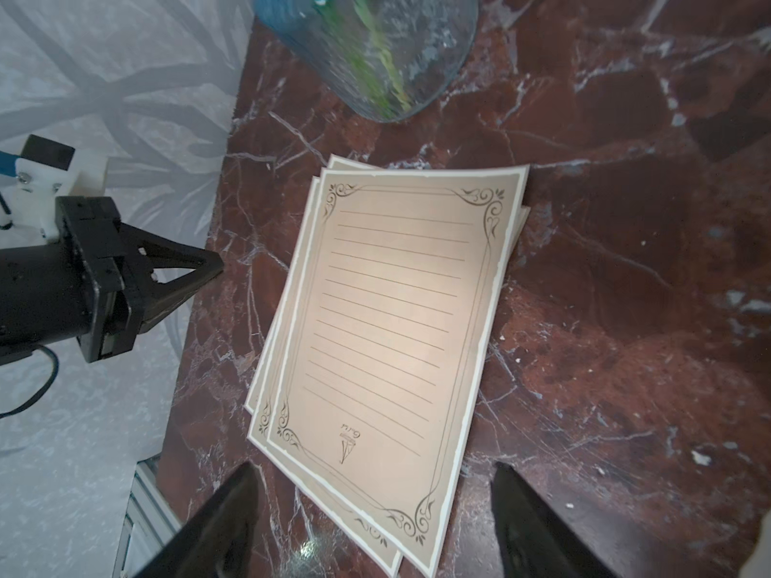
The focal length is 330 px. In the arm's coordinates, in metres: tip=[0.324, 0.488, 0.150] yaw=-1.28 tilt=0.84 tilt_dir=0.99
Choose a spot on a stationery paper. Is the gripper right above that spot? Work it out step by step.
Stationery paper: at (409, 237)
Going straight down, the gripper lands at: (500, 405)
Error right in the picture ≈ -0.061 m
Error up in the picture ≈ 0.111 m
Picture right, in the arm's axes = (cos(yaw), sin(yaw)) = (cos(-1.28), sin(-1.28)) = (0.287, -0.958)
Picture up, in the arm's axes = (-sin(yaw), cos(yaw)) = (0.958, 0.287)
Move = error right × picture right + error up × picture up = -0.061 × (0.287, -0.958) + 0.111 × (0.958, 0.287) = (0.089, 0.090) m
Goal = tip + move = (0.324, 0.488) + (0.089, 0.090) = (0.413, 0.578) m
Distance to move = √(0.089² + 0.090²) = 0.127 m
Lined up (within 0.02 m)? 0.127 ≥ 0.02, so no
